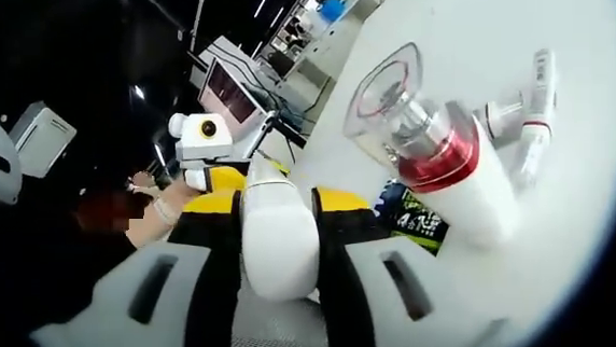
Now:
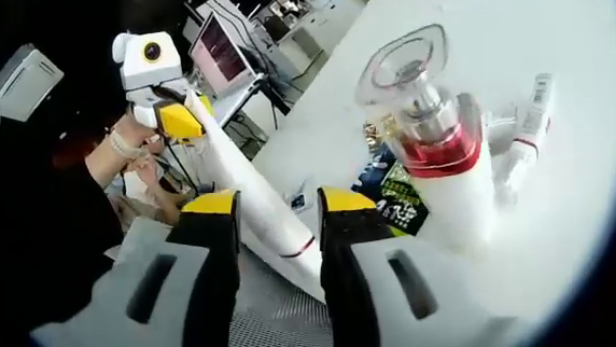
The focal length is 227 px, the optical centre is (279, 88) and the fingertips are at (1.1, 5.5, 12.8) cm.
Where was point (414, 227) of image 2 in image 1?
[440, 235]
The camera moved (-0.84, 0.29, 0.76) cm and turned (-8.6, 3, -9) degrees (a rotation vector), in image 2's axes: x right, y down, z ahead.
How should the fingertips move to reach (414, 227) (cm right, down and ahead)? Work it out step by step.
Match in image 1: (440, 235)
Lens distortion: too large to triangulate
Estimated depth ≈ 14.6 cm
Right of the camera ≈ 11.9 cm
Down from the camera ≈ 12.3 cm
From the fingertips = (right, down, depth) - fingertips = (11.9, 12.3, 14.6) - (1.1, 5.5, 12.8) = (10.8, 6.8, 1.8) cm
If I closed now, would that point be between the fingertips? no
